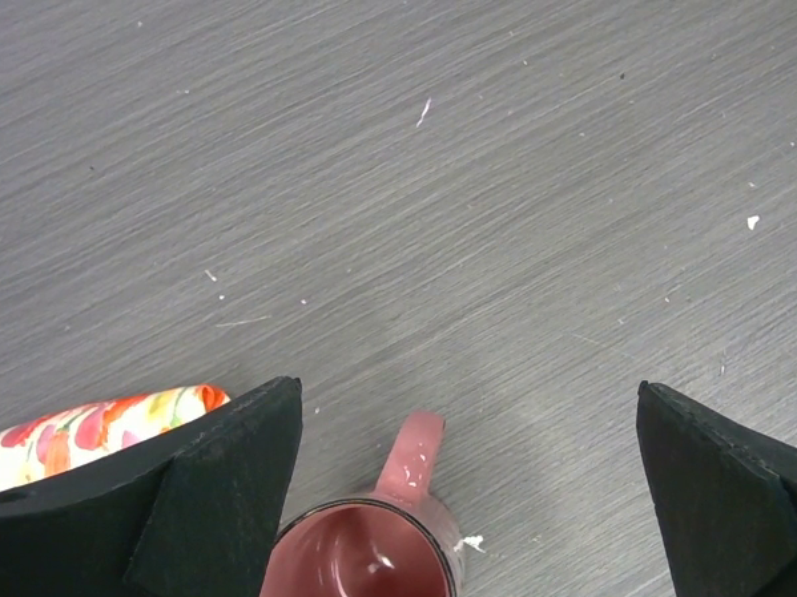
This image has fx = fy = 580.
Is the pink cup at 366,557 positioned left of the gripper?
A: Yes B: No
A
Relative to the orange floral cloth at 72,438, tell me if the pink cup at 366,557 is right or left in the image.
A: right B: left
A
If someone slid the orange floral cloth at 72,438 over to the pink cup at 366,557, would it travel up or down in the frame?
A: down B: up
A
